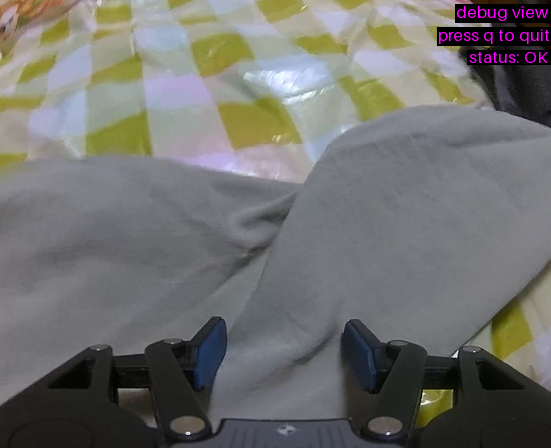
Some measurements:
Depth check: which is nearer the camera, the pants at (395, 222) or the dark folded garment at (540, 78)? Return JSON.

{"answer": "pants"}

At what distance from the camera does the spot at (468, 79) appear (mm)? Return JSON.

{"answer_mm": 333}

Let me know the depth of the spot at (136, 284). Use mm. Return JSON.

{"answer_mm": 145}

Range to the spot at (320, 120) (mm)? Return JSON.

{"answer_mm": 250}

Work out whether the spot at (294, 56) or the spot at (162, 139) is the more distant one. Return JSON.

{"answer": "spot at (294, 56)"}

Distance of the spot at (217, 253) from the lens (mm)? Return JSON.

{"answer_mm": 156}

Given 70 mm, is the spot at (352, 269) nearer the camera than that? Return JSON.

{"answer": false}

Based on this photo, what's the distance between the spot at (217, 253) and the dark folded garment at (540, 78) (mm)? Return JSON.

{"answer_mm": 381}

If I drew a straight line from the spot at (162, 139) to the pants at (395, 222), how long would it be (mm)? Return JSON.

{"answer_mm": 164}

